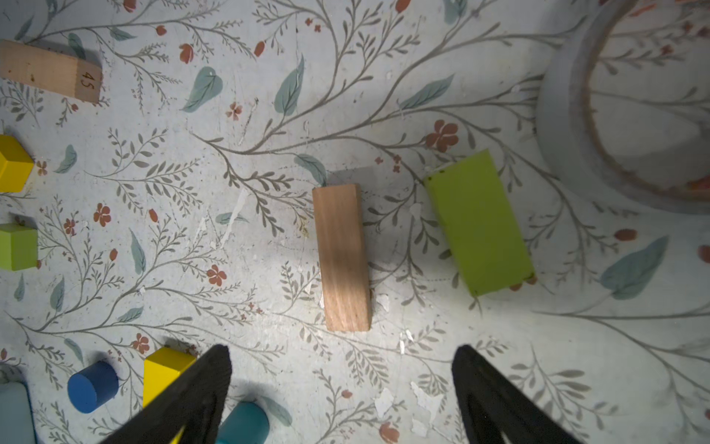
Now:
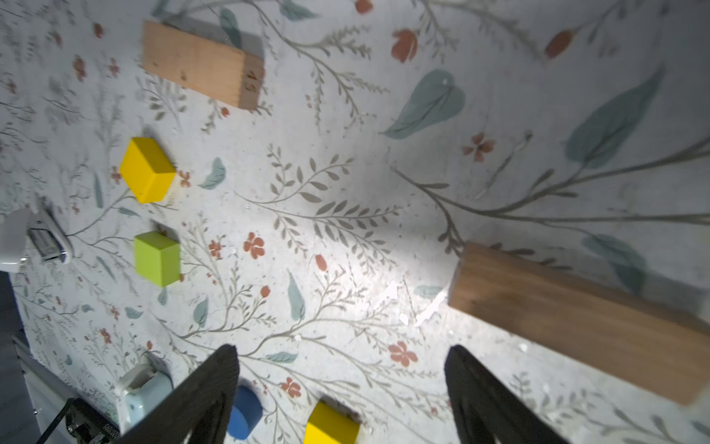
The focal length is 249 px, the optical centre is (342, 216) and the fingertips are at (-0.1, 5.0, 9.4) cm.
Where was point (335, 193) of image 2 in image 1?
[157, 157]
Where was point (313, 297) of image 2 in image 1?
[150, 247]
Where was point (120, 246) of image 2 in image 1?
out of view
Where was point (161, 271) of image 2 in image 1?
[12, 253]
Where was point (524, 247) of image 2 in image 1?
[268, 171]
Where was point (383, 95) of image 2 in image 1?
[179, 85]
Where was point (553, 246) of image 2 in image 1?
[282, 166]
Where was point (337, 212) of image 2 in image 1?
[160, 172]
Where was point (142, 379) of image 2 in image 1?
out of view
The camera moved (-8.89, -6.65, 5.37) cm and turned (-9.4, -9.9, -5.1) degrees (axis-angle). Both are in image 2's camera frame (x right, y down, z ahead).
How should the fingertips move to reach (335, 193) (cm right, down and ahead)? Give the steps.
Match in image 1: (157, 157)
Lens distortion: small
Without the rotation = (157, 157) rotated by (9.4, 9.9, 5.1) degrees = (216, 106)
Disparity in x = 216 - 335 = -119 px
Pixels from centre = 216 - 342 = -126 px
Depth = (focal length * move right - pixels from centre * move ahead) / disparity = (249 * (-8.89) - (-126) * 5.37) / (-119) = (-2213.61 - (-676.62)) / (-119) = -1536.99 / (-119) = 12.9 cm
Right of the camera = (x - centre x) * depth / focal length = (335 - 342) * 12.9 / 249 = -0.4 cm
Down from the camera = (y - centre y) * depth / focal length = (193 - 216) * 12.9 / 249 = -1.2 cm
From the fingertips = (right, down, depth) - fingertips = (-0.4, -1.2, 12.9) - (-0.1, 5.0, 9.4) = (-0.3, -6.2, 3.5) cm
If I closed now, would that point be between the fingertips? no
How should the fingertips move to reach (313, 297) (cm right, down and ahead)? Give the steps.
Match in image 1: (150, 247)
Lens distortion: small
Without the rotation = (150, 247) rotated by (9.4, 9.9, 5.1) degrees = (211, 191)
Disparity in y = 191 - 297 = -106 px
Pixels from centre = 191 - 216 = -25 px
Depth = (focal length * move down - pixels from centre * move ahead) / disparity = (249 * (-6.65) - (-25) * 5.37) / (-106) = (-1655.85 - (-134.25)) / (-106) = -1521.6 / (-106) = 14.4 cm
Right of the camera: about -1.7 cm
Down from the camera: about 4.4 cm
From the fingertips = (right, down, depth) - fingertips = (-1.7, 4.4, 14.4) - (-0.1, 5.0, 9.4) = (-1.6, -0.6, 5.0) cm
If I closed now, would that point be between the fingertips? no
